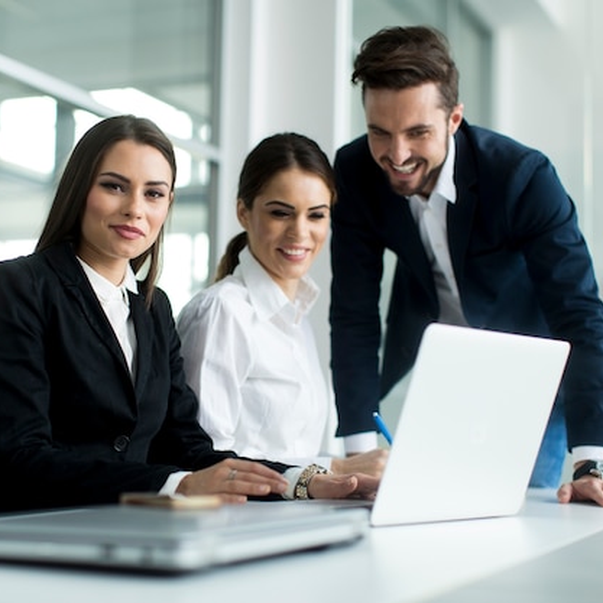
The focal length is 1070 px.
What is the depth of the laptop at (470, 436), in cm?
116.5
